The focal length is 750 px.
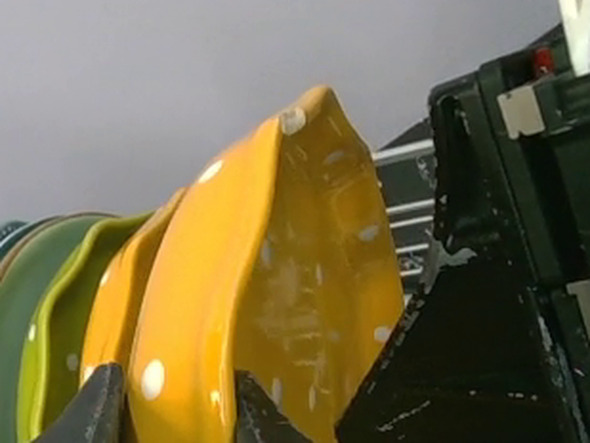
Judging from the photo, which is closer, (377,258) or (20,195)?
(377,258)

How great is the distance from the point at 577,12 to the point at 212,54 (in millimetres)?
506

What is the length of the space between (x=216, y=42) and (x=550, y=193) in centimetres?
50.8

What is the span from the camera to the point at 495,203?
170 mm

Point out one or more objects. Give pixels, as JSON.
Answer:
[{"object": "dotted orange plate", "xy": [249, 296]}]

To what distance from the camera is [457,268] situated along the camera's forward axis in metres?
0.188

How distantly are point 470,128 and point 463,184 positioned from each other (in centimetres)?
1.7

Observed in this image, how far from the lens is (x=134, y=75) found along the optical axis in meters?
0.620

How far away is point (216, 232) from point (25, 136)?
51.5 centimetres

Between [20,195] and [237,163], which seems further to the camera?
[20,195]

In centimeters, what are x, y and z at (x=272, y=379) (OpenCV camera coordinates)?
(-0.7, 4.6, 21.8)

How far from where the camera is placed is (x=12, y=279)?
297 mm

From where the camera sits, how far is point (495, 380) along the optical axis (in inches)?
7.60

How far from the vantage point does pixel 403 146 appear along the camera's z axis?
2.552ft

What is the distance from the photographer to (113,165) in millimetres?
660

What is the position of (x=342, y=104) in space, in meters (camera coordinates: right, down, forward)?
(0.043, -0.111, 0.737)

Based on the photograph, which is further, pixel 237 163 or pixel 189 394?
pixel 237 163

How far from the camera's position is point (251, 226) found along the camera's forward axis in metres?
0.138
